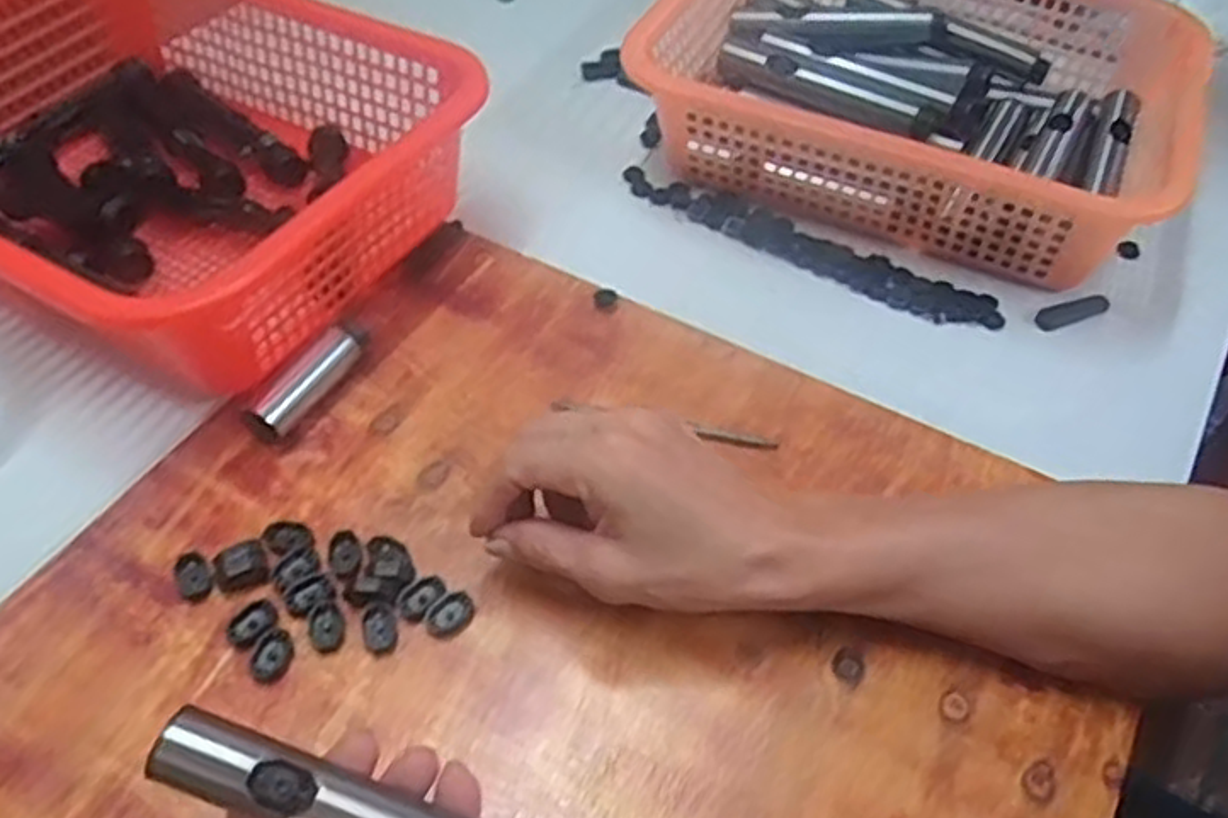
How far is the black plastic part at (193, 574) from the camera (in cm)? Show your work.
Endpoints: (194, 551), (194, 603)
Actual span ≈ 2.3 cm
Span in the image = 603 - 551 = 52 px
Focal length ≈ 990 px
Depth = focal length × actual span / span in the image = 990 × 2.3 / 52 = 43.8 cm
